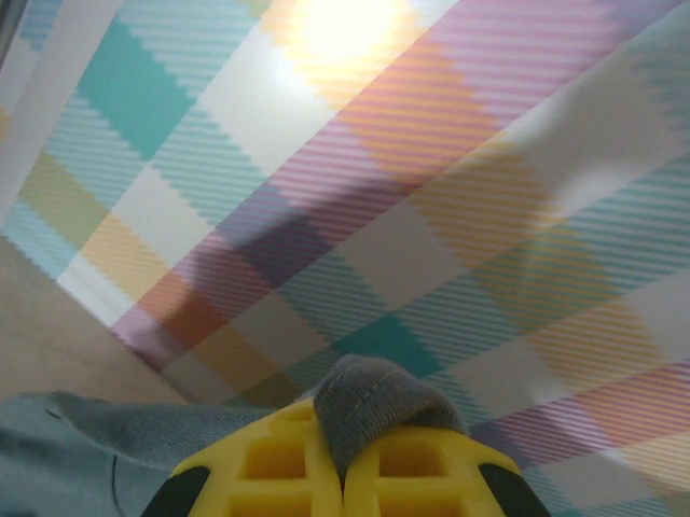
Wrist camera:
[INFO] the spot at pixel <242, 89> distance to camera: 34 centimeters.
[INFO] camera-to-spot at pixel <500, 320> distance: 39 centimeters.
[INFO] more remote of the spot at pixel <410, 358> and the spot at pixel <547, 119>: The spot at pixel <410, 358>.
